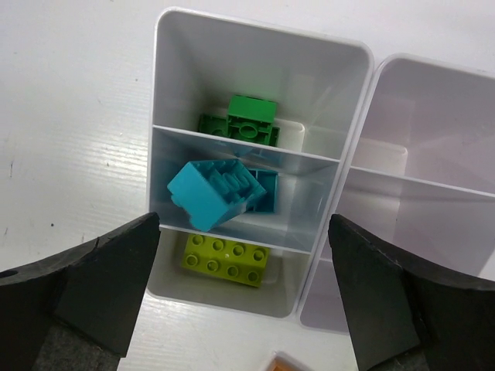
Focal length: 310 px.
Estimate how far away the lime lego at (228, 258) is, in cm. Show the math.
Physical size ≈ 6.4 cm
Endpoints: (184, 248), (265, 268)
Size in pixels = √((265 − 184)² + (268 − 248)²) = 83 px
Depth = focal length × physical size / size in pixels = 310 × 6.4 / 83 = 23.9 cm
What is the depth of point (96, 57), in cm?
25.9
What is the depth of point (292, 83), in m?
0.178
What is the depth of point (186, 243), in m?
0.236
